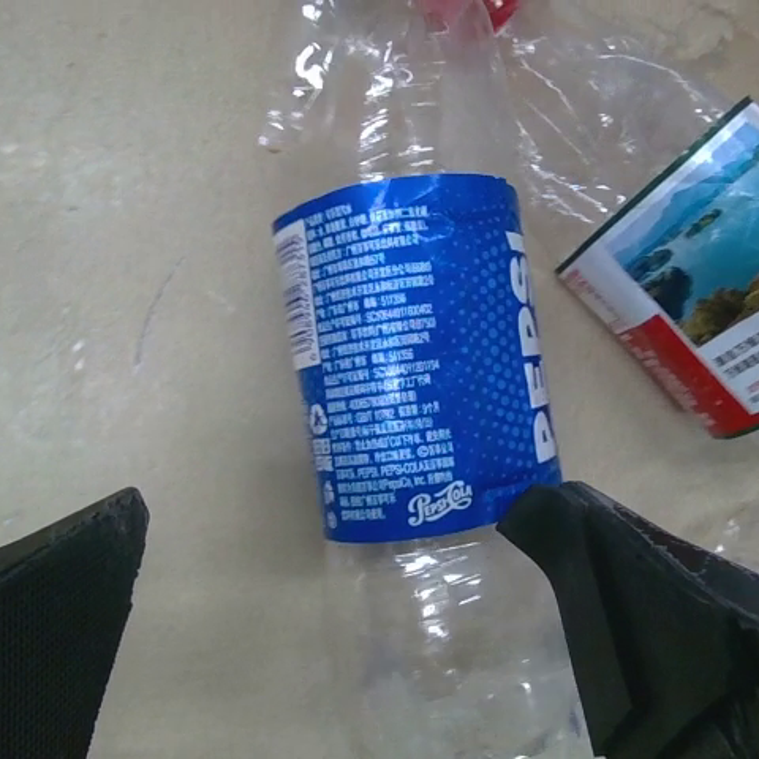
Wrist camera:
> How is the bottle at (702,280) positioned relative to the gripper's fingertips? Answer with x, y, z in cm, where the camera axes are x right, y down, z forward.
(8.2, -4.9, 1.1)
